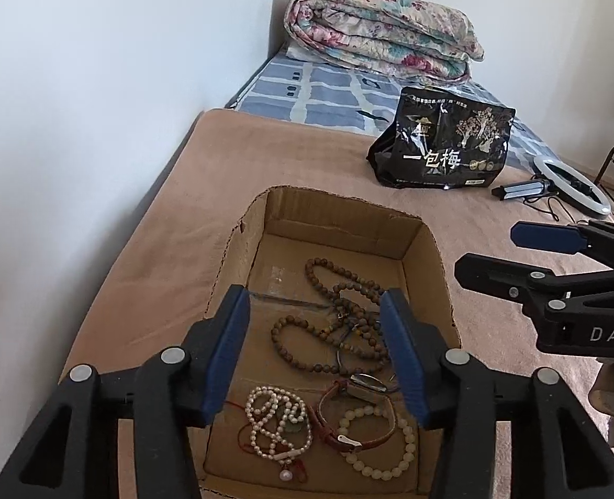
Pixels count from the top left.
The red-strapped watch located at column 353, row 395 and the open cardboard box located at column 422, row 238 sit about 6.5 inches from each other.
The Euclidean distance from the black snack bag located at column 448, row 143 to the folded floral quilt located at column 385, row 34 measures 29.6 inches.
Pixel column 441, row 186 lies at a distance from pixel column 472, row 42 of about 31.9 inches.
